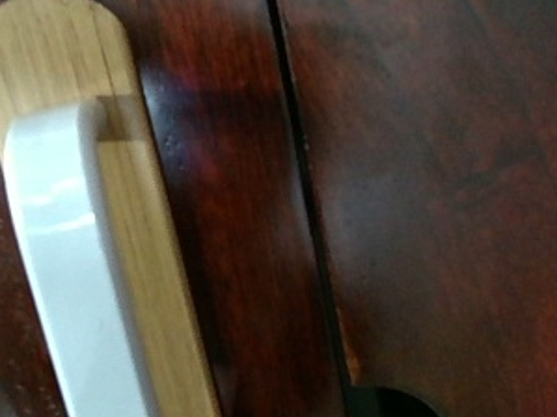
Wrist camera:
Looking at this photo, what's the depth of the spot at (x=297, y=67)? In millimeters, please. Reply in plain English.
The z-distance from the camera to the spot at (x=297, y=67) is 139 mm.
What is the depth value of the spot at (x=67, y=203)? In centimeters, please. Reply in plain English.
The spot at (x=67, y=203) sits 11.2 cm from the camera.
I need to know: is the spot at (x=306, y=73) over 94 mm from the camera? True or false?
true
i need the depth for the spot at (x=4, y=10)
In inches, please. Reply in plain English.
The range from the camera to the spot at (x=4, y=10) is 5.1 in.
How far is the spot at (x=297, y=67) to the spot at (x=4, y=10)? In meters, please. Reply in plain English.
The distance from the spot at (x=297, y=67) to the spot at (x=4, y=10) is 0.055 m.
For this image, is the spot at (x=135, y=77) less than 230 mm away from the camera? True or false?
true
